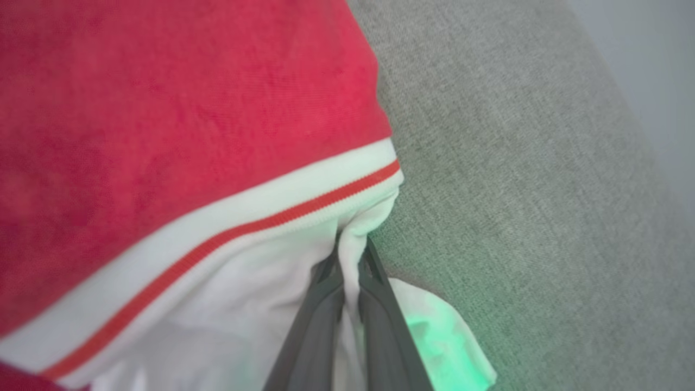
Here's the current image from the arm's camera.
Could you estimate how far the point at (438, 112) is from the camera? ~10.4 cm
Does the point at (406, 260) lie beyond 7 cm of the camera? Yes
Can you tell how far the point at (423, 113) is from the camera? ~10.2 cm
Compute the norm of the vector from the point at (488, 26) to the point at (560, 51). ~3.9 cm
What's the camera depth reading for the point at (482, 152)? ~10.7 cm
